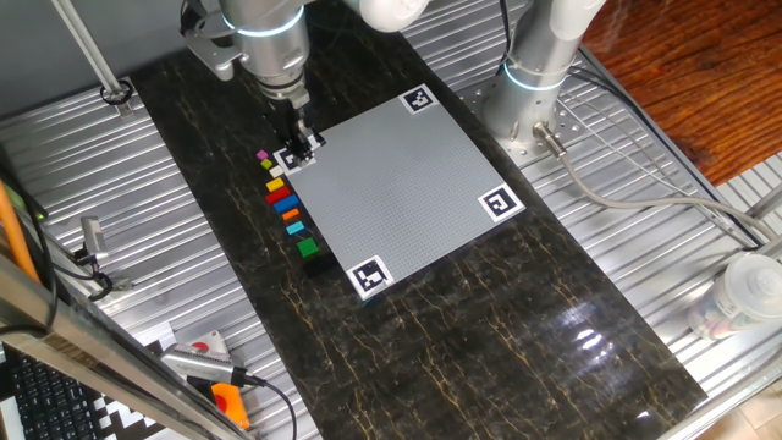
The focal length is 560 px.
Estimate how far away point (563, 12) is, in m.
0.900
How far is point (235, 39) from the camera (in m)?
0.711
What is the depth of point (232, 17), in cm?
67.1
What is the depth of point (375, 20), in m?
0.630
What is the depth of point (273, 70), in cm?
73.7
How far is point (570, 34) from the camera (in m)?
0.962
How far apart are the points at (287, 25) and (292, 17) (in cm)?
1.1
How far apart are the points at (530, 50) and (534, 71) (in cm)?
4.7
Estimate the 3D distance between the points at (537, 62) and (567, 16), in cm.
12.3
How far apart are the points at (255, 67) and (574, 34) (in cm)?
55.8
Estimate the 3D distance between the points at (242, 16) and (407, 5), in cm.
19.5
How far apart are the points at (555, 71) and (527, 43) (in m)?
0.082
